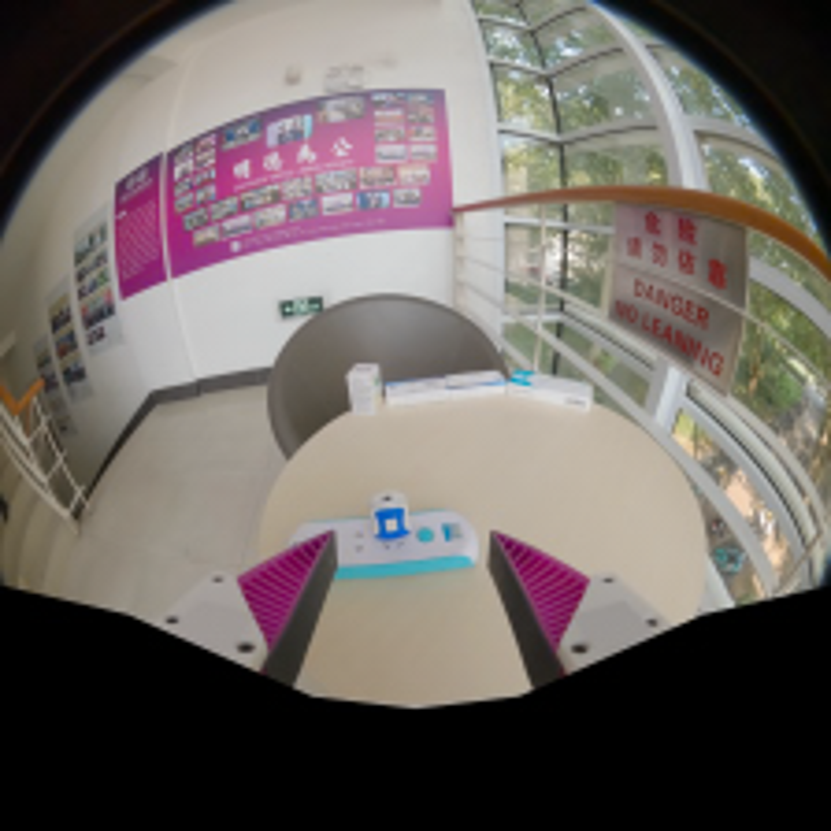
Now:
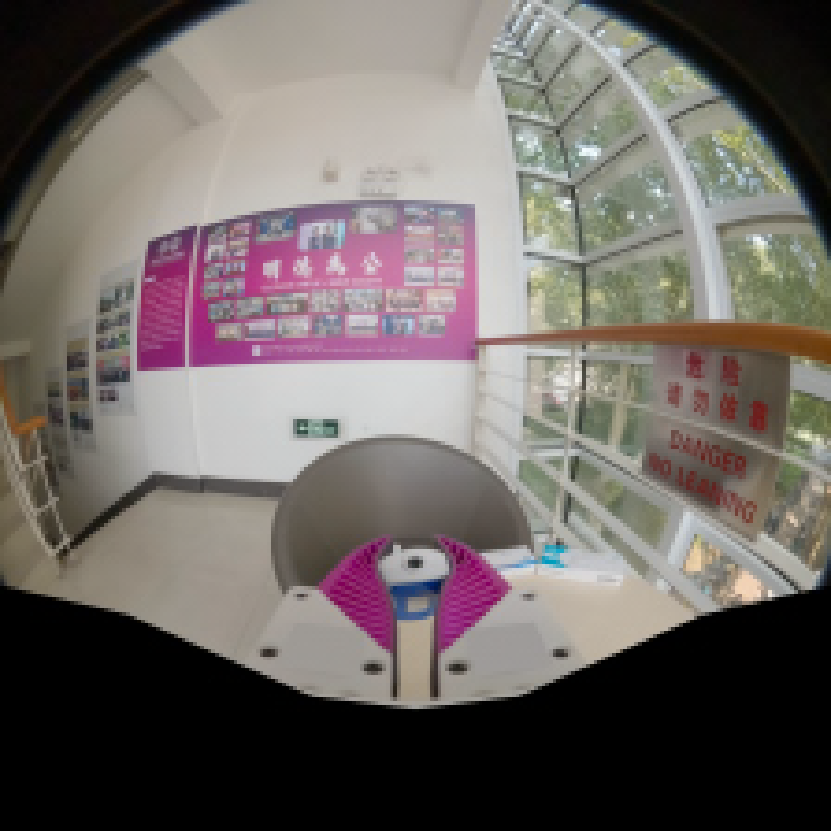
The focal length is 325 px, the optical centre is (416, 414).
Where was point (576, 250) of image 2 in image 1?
[555, 131]
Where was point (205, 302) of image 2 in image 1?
[179, 215]
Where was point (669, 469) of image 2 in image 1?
[635, 315]
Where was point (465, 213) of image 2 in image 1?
[435, 96]
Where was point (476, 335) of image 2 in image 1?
[452, 203]
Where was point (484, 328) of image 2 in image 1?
[459, 196]
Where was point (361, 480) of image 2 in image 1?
[347, 338]
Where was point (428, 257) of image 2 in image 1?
[399, 136]
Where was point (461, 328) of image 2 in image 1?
[437, 198]
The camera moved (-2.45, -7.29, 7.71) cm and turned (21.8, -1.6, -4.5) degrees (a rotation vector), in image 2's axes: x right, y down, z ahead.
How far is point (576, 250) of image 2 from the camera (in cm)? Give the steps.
Same point in image 1: (555, 131)
Lens distortion: too large to triangulate
Estimated depth ≈ 222.3 cm
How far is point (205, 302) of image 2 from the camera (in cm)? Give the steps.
Same point in image 1: (179, 215)
Lens distortion: too large to triangulate
Estimated depth ≈ 200.2 cm
